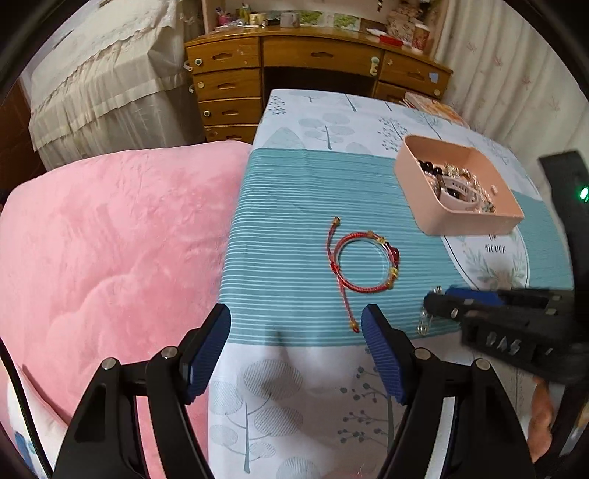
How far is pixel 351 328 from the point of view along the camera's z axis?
171mm

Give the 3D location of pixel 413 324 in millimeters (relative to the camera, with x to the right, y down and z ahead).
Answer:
(106, 65, 172)

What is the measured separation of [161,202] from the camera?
38.1 centimetres

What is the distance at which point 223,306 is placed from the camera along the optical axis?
4.35 inches

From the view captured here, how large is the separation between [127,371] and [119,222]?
429 millimetres

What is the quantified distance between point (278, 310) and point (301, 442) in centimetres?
11.2

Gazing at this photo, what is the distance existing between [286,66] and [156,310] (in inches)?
38.61

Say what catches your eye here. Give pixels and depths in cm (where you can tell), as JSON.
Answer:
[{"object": "curtain", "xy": [515, 73]}, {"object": "red string bracelet", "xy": [363, 262]}, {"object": "pink quilt", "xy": [110, 258], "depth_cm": 32.8}, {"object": "teal-striped tablecloth", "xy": [295, 206], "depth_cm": 22.7}, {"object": "pink tray", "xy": [467, 224], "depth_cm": 19.5}]

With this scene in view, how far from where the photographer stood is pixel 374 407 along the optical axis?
0.14 m

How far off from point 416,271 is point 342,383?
0.12 meters

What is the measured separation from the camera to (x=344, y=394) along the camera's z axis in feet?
0.48

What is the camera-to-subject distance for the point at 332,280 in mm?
191

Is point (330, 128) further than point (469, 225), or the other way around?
point (330, 128)

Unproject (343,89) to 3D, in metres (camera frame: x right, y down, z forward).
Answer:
(0.224, -0.725, 0.816)

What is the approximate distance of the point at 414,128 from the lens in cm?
32.4

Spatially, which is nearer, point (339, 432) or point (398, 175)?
point (339, 432)

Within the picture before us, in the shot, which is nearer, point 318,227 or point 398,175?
point 318,227

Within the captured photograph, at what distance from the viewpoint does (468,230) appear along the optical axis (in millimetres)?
206
